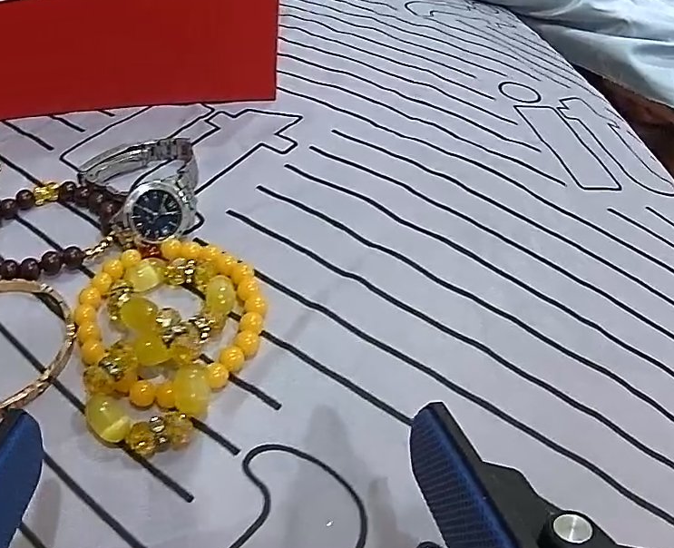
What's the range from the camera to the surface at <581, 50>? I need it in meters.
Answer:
approx. 0.486 meters
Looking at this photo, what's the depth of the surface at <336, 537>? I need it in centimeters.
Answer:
approx. 13.1 centimeters
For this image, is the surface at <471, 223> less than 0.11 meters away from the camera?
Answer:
no
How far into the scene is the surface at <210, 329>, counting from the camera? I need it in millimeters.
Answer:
approx. 168 millimeters
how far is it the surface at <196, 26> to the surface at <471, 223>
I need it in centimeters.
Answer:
approx. 15.1 centimeters
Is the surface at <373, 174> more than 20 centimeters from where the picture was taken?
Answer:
yes
